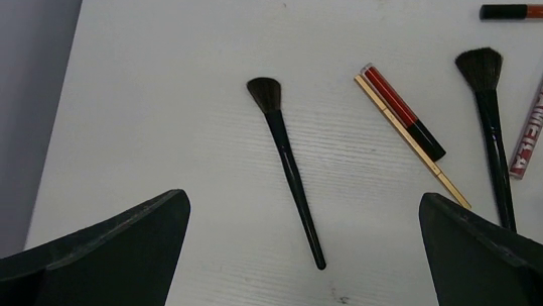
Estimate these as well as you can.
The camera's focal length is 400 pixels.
Question: If a wiper moved rightward across the whole photo, which would it pass later, the small black brush near <265, 89> or the gold pencil near <359, 79>?
Answer: the gold pencil

Question: An arrow in the image starts at the gold pencil near <359, 79> and ends at the small black brush near <265, 89>. Ignoring vertical movement, which way does it point, left or right?
Answer: left

